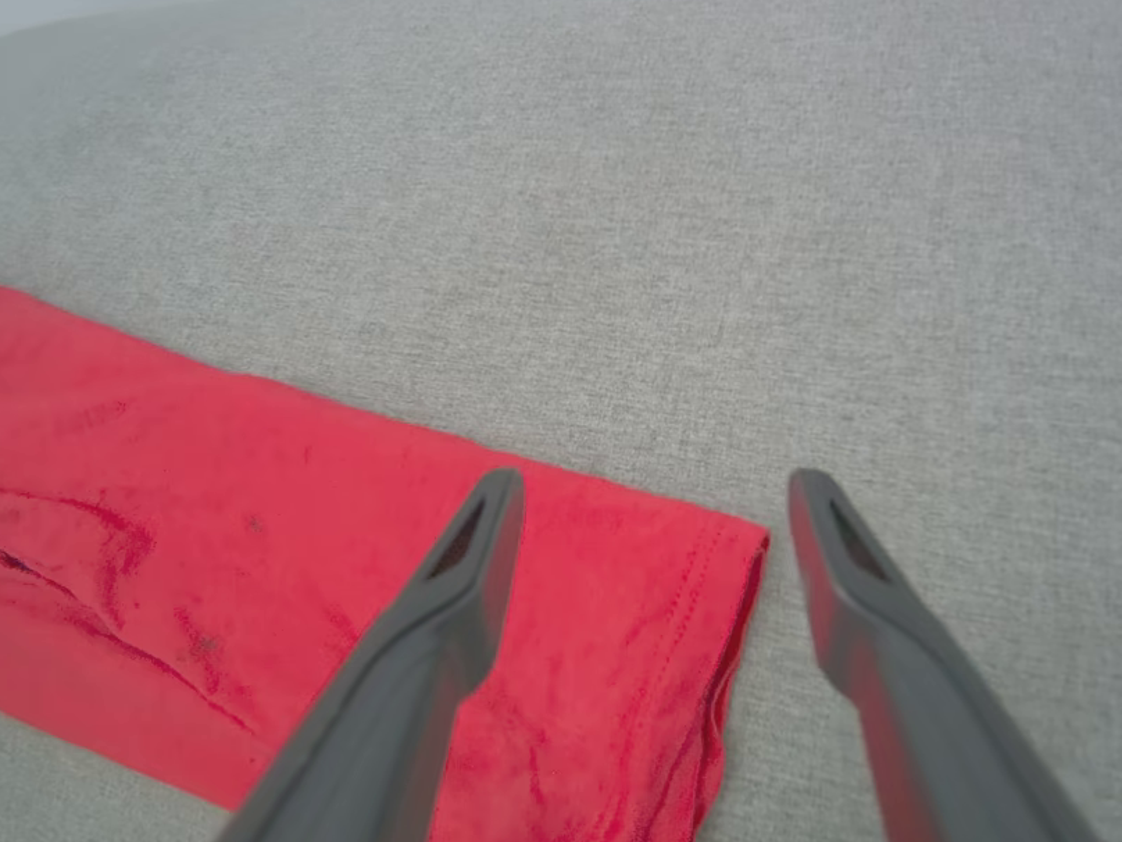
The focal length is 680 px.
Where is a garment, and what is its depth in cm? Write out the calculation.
Location: (111, 531)
Edges: (191, 791), (318, 397)
Size in the image = sqrt((318 - 191)^2 + (791 - 397)^2) = 414 px
Physical size: about 13.7 cm
Depth = focal length * physical size / size in the image = 680 * 13.7 / 414 = 22.5 cm
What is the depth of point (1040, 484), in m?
0.199
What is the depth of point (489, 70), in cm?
33.1
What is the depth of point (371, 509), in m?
0.229
